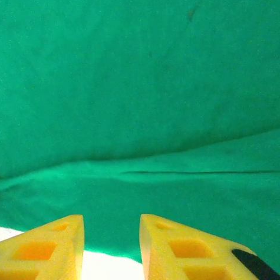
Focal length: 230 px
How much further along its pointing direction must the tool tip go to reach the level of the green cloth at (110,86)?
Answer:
about 11 cm
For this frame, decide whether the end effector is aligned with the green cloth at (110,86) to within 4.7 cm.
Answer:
yes
